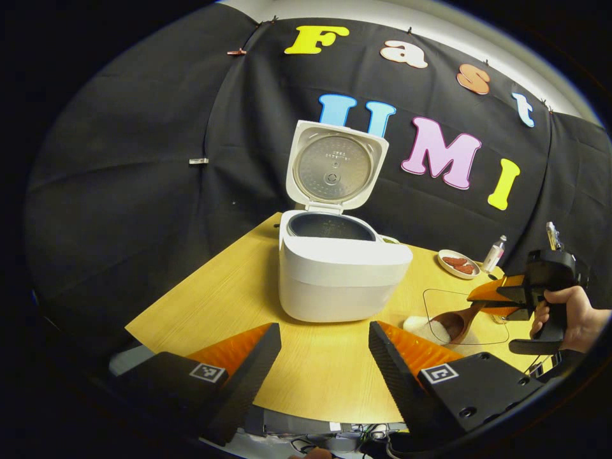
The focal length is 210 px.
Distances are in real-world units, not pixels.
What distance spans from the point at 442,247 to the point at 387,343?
97.4 cm

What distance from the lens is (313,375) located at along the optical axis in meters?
0.250

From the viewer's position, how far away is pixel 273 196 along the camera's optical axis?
3.135ft

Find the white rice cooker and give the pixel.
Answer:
(339, 277)

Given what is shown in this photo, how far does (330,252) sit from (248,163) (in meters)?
0.773

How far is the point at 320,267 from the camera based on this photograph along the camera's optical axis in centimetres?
28.6

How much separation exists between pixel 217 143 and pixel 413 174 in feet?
3.006

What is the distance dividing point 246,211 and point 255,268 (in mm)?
534

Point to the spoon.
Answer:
(454, 322)

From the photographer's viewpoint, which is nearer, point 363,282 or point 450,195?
point 363,282

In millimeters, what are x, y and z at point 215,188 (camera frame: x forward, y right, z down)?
(910, -443, -228)

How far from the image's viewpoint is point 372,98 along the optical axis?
69.1 centimetres

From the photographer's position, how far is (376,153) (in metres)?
0.476

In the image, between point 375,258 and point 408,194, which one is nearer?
point 375,258

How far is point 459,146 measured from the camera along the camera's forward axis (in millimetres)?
654

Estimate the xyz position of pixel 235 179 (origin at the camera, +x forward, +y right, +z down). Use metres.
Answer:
(0.906, -0.338, -0.270)

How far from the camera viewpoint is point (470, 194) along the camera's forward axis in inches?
28.32

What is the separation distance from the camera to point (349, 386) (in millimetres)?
228

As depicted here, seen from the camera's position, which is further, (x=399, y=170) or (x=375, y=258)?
(x=399, y=170)
